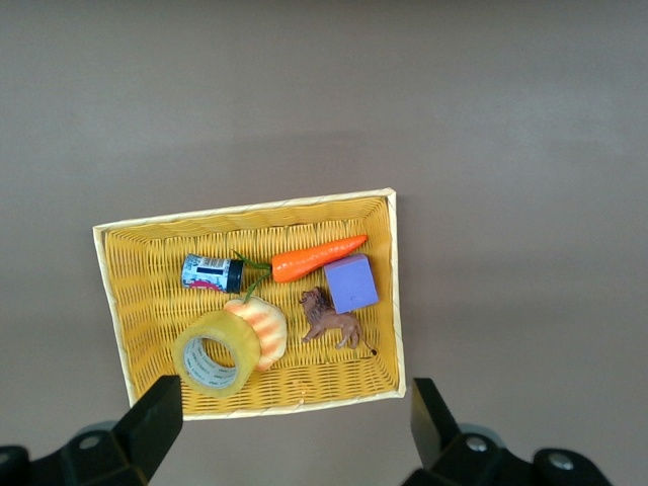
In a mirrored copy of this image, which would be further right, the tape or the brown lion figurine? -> the tape
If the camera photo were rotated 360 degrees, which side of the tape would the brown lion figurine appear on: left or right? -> right
